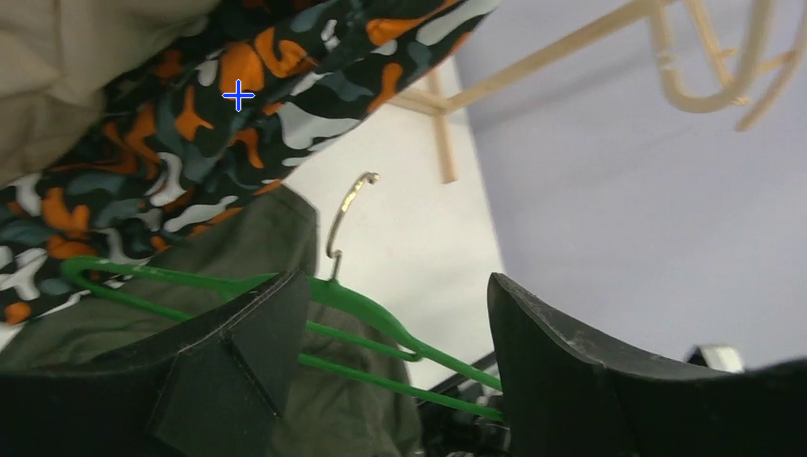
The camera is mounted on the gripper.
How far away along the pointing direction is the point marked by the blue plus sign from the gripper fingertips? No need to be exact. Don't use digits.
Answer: Seventy-six millimetres.
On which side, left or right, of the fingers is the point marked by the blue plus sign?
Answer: Left.
